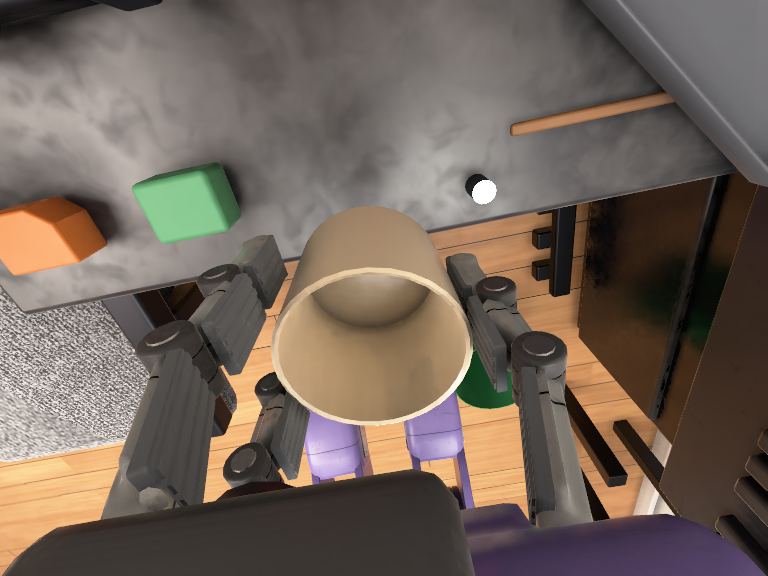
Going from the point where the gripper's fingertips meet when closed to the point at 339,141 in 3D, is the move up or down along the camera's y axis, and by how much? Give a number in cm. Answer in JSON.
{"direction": "up", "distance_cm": 13.1}

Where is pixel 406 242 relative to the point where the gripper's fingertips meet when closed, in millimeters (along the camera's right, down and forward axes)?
(14, -28, -12)

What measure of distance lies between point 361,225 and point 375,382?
75 millimetres

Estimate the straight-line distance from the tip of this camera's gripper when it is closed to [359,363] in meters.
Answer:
0.041

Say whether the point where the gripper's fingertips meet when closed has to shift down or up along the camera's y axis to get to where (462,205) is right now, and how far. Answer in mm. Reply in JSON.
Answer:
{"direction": "up", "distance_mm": 86}

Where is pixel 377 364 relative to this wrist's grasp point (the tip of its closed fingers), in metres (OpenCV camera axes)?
(0.001, 0.030, 0.029)

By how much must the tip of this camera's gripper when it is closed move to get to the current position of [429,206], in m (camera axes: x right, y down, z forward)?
(0.046, -0.085, 0.170)

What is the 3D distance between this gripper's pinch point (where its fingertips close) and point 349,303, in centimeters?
5.0

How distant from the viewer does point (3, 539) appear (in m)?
1.916

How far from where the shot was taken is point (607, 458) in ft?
3.957

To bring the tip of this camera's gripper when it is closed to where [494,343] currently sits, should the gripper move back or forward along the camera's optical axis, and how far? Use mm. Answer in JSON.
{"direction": "back", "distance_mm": 47}

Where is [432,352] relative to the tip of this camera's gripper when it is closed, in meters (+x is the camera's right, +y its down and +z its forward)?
(0.028, 0.021, 0.015)

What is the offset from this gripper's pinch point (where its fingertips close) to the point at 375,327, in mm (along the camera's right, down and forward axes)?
(-1, 14, 57)

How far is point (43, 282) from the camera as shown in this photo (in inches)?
13.51

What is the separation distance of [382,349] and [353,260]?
0.083 meters

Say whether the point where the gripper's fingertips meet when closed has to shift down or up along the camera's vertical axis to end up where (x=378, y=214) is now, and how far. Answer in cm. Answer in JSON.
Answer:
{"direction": "up", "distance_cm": 4.4}

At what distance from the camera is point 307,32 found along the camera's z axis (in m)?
0.256

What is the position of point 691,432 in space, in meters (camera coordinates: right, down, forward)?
(0.581, 0.273, 0.669)

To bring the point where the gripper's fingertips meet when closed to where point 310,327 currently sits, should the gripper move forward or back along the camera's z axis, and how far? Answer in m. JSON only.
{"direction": "forward", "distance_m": 0.025}

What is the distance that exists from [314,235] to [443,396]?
9.4cm
